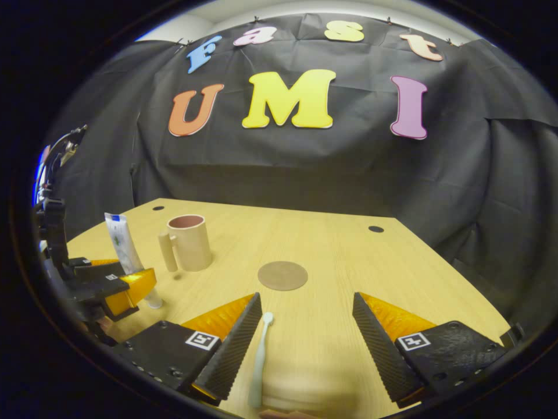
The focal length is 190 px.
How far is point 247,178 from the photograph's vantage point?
0.695 metres

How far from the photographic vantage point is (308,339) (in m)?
0.189

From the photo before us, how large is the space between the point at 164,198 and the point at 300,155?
718 millimetres

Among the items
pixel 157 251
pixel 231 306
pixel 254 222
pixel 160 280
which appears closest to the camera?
pixel 231 306

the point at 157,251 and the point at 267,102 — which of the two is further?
the point at 267,102

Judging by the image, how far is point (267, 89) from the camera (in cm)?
60.3

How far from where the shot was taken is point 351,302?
25.2cm

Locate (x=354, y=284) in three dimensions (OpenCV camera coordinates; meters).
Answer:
(0.135, 0.158, 0.296)

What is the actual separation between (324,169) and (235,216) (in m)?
0.361

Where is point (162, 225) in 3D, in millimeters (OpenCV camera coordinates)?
(-398, 56, 535)

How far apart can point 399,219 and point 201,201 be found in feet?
2.693

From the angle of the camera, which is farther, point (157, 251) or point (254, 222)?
point (254, 222)

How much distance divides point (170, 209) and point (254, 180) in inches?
14.96

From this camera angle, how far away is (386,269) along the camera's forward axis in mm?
328

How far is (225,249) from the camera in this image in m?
0.423

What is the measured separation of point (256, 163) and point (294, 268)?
18.45 inches

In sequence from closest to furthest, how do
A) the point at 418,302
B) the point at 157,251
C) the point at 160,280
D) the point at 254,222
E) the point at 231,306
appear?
the point at 231,306 < the point at 418,302 < the point at 160,280 < the point at 157,251 < the point at 254,222

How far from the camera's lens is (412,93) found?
1.351ft

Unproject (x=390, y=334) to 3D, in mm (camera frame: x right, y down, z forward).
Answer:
(58, 80, 66)

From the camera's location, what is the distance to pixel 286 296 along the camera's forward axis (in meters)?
0.278

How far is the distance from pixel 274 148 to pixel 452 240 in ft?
2.740

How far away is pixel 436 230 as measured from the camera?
53.3cm

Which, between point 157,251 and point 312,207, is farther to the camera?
point 312,207
